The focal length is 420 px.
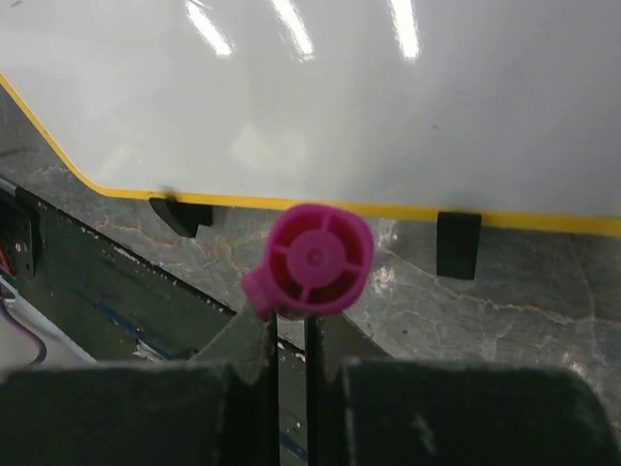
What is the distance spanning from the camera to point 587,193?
4.53 inches

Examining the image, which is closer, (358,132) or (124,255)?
(358,132)

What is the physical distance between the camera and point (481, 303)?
17.1 cm

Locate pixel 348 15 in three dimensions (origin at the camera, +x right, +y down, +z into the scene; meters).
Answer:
(0.010, -0.058, 0.111)

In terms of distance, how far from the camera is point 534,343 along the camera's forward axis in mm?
163

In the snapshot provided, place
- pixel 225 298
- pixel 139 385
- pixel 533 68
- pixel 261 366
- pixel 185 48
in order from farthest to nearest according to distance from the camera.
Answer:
pixel 225 298
pixel 185 48
pixel 533 68
pixel 261 366
pixel 139 385

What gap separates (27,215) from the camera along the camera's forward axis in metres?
0.373

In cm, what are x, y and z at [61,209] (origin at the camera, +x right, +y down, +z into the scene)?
(-21.5, -2.0, 35.4)

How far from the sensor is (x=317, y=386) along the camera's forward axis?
83mm

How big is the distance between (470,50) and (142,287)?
0.268m

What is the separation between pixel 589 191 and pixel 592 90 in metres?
0.029

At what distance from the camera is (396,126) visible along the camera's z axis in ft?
0.424

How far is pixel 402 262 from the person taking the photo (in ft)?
0.614

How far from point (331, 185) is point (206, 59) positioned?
0.064 metres

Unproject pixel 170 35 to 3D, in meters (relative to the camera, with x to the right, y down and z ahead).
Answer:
(-0.049, -0.069, 0.145)

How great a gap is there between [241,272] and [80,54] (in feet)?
0.441

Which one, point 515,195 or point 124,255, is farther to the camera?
point 124,255

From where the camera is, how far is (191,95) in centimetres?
16.1

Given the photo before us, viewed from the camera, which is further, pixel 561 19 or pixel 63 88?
pixel 63 88

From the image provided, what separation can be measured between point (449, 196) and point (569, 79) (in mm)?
48

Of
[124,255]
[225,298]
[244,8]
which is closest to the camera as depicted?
[244,8]

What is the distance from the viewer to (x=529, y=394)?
0.110 ft

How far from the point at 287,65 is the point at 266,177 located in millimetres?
54
